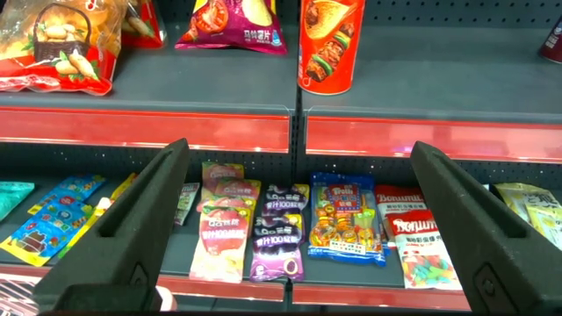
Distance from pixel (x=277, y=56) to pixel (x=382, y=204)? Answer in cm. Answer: Close to 44.5 cm.
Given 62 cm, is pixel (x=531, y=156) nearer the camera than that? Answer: yes
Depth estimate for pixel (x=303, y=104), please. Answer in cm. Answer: Estimated at 32.1 cm.
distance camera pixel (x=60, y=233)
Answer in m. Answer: Roughly 0.677 m.
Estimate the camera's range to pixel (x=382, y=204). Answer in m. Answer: Depth: 0.691 m.
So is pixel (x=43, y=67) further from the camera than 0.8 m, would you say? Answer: no
